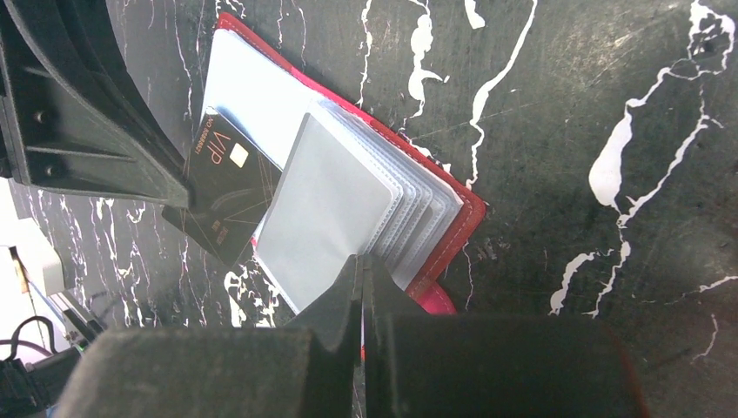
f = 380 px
At what distance from the camera does the point at (283, 286) appear in centimetres? Return JSON.

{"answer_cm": 19}

From the point at (278, 134), how far is the point at (283, 286) in centimetres? Return JSON.

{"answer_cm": 7}

Tell me the depth offset from the point at (278, 134) to the point at (237, 276). Measure in centimetres. Return JSON.

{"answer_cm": 8}

The point at (168, 176) and the point at (83, 317): distance in centimetres? Return JSON.

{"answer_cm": 45}

How far away does the point at (488, 126) sit from the point where this was shot in centimetres? Return JSON.

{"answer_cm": 13}

Check which of the point at (168, 176) and the point at (83, 317) is farther from the camera. Return JSON.

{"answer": "point at (83, 317)"}

Say the depth of the point at (315, 186). Measure in centimetres. Return JSON.

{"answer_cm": 16}

